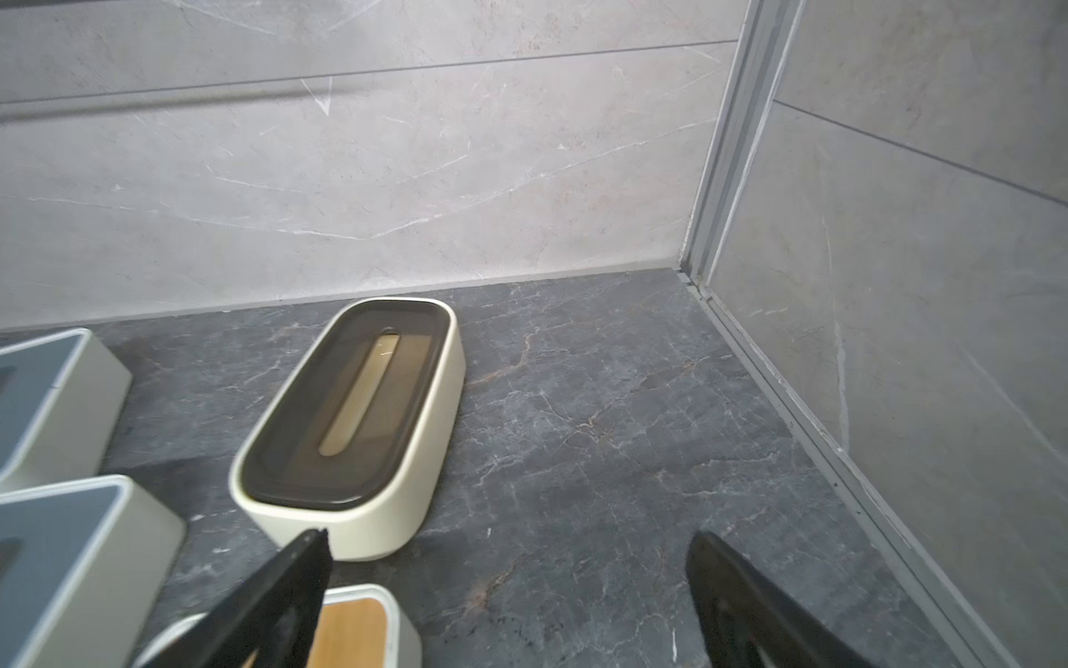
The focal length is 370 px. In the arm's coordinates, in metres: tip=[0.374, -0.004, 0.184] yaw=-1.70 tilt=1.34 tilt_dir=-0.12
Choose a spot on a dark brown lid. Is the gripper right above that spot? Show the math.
Dark brown lid: pixel (328, 448)
Going straight down, the gripper lands: below the image
Error right in the image ≈ -0.127 m
Error up in the image ≈ 0.102 m
Image right, in the arm's axes = (cos(yaw), sin(yaw)) = (cos(-1.70), sin(-1.70)) = (-0.129, -0.992)
Image up, in the arm's axes = (-sin(yaw), cos(yaw)) = (0.992, -0.129)
Move = error right × image right + error up × image up = -0.127 × (-0.129, -0.992) + 0.102 × (0.992, -0.129) = (0.118, 0.113) m
Target = tip + move = (0.374, -0.004) + (0.118, 0.113) = (0.492, 0.109) m
Length of the move = √(0.118² + 0.113²) = 0.163 m
Lined up (within 0.02 m)? 0.163 ≥ 0.02, so no
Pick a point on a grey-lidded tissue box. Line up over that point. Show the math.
Grey-lidded tissue box: pixel (72, 427)
Going straight down, the gripper lands: below the image
Error right in the image ≈ -0.392 m
Error up in the image ≈ 0.158 m
Image right, in the arm's axes = (cos(yaw), sin(yaw)) = (cos(-1.70), sin(-1.70)) = (-0.129, -0.992)
Image up, in the arm's axes = (-sin(yaw), cos(yaw)) = (0.992, -0.129)
Move = error right × image right + error up × image up = -0.392 × (-0.129, -0.992) + 0.158 × (0.992, -0.129) = (0.207, 0.368) m
Target = tip + move = (0.374, -0.004) + (0.207, 0.368) = (0.581, 0.364) m
Length of the move = √(0.207² + 0.368²) = 0.422 m
Already lined up (within 0.02 m)? 0.422 ≥ 0.02, so no
